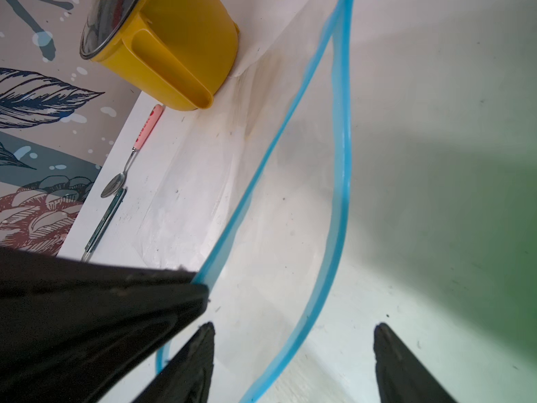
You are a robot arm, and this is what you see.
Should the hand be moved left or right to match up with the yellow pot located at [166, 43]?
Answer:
left
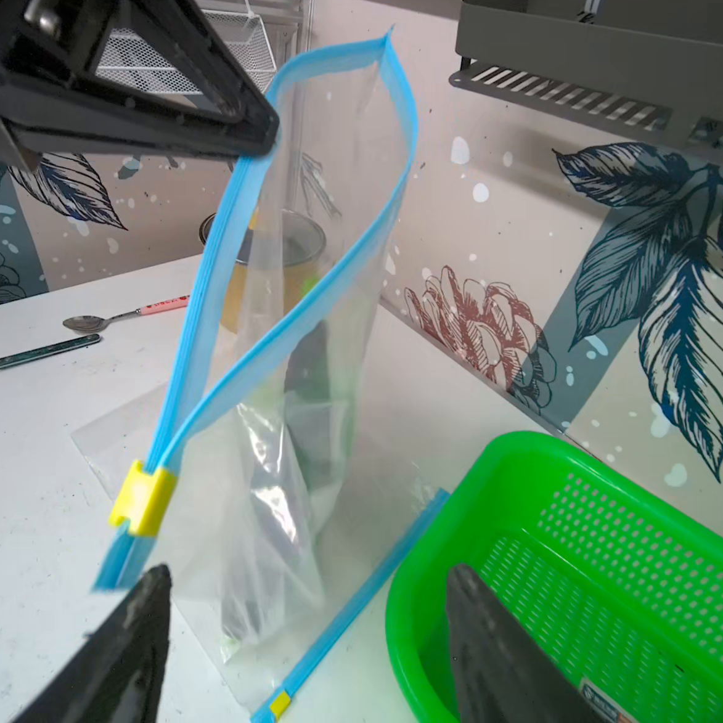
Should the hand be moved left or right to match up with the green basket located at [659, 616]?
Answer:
right
